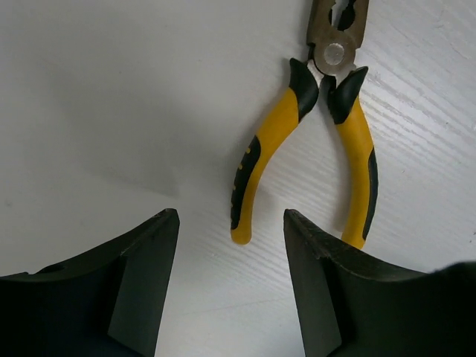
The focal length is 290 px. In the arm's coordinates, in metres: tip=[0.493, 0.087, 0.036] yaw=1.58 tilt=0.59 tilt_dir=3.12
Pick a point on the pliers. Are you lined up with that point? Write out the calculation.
Pliers: pixel (278, 123)
Going straight down, the gripper lands at: (228, 208)
Error right in the picture: about 0.024 m
Error up in the picture: about 0.046 m
Picture right, in the arm's axes = (cos(yaw), sin(yaw)) = (cos(1.58), sin(1.58)) = (-0.009, 1.000)
Picture up, in the arm's axes = (-sin(yaw), cos(yaw)) = (-1.000, -0.009)
Move = error right * picture right + error up * picture up = 0.024 * (-0.009, 1.000) + 0.046 * (-1.000, -0.009) = (-0.046, 0.024) m
Target = tip + move = (0.493, 0.087) + (-0.046, 0.024) = (0.447, 0.111) m
Distance to move = sqrt((-0.046)^2 + 0.024^2) = 0.052 m
Lined up (within 0.02 m)? 0.052 >= 0.02, so no
